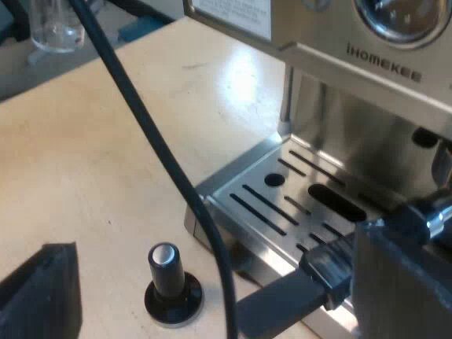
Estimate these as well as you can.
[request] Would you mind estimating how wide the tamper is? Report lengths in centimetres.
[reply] 4.4
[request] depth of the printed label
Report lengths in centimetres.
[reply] 27.2
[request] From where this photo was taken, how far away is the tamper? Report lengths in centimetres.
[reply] 37.9
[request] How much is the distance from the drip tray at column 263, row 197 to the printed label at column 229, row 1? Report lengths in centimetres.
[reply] 19.8
